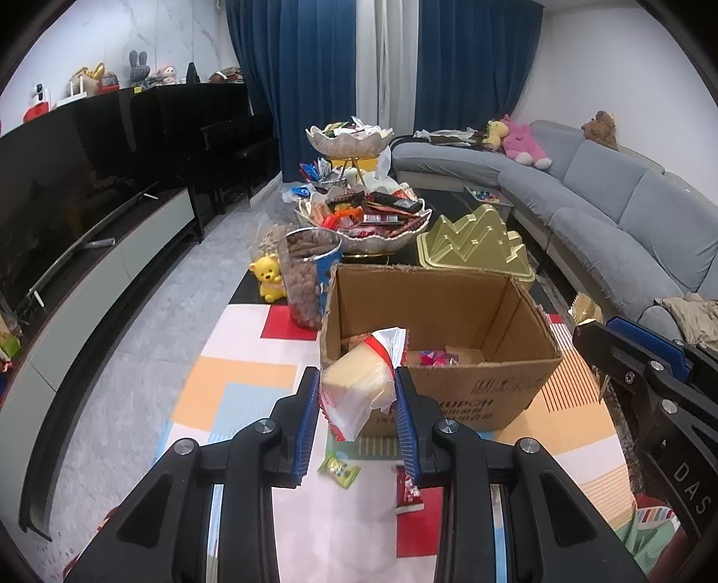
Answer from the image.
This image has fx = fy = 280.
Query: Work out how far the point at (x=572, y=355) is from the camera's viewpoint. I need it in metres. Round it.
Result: 0.39 metres
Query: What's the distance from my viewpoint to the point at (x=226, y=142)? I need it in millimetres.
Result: 1435 millimetres
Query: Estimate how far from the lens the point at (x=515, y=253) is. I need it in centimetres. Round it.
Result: 39 centimetres
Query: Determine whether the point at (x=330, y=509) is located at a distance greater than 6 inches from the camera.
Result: Yes
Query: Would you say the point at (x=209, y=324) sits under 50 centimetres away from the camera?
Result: No
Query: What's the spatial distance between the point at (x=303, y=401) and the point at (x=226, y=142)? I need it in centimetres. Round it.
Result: 192 centimetres
